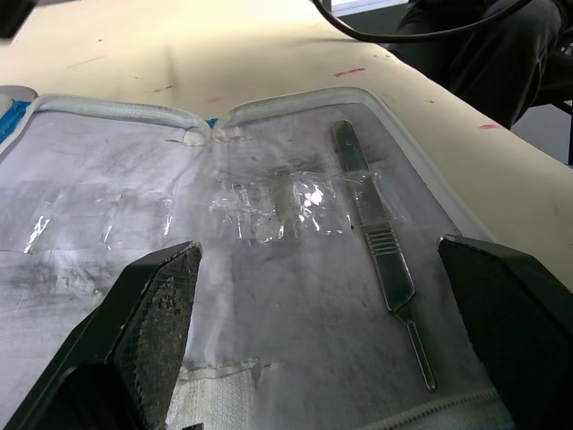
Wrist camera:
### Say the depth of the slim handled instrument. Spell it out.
eleven centimetres

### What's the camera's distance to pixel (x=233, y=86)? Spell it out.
twenty-one centimetres

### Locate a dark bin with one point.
no dark bin in this image

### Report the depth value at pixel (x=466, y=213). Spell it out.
eleven centimetres

